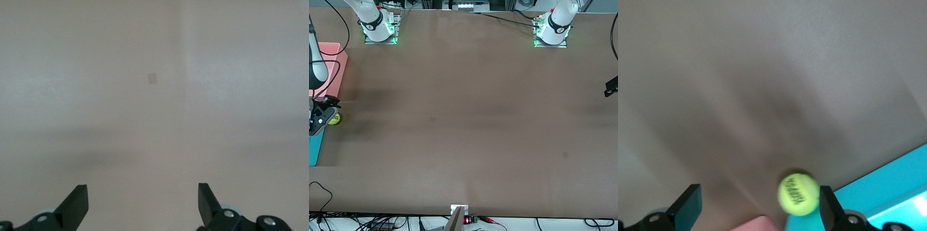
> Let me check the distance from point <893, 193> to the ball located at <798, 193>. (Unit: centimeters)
14.0 centimetres
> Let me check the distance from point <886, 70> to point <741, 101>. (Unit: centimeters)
23.4 centimetres
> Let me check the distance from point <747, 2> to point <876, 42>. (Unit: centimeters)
20.1 centimetres
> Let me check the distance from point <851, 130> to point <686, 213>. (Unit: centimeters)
28.3 centimetres
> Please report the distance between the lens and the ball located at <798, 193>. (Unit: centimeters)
33.4 centimetres
